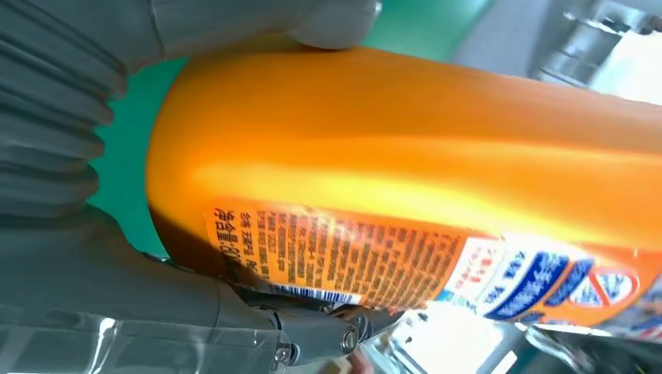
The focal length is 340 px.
Input: How far off is the bottle at (406,178) from the point at (364,174)? Answer in metres.
Output: Estimated: 0.009 metres.
Input: Tell me if the point at (364,174) is nearer to the camera than 0.18 metres.
Output: Yes
Input: Guess how far the bottle at (406,178) is from the lens. Answer in metres.
Output: Roughly 0.074 metres from the viewpoint.
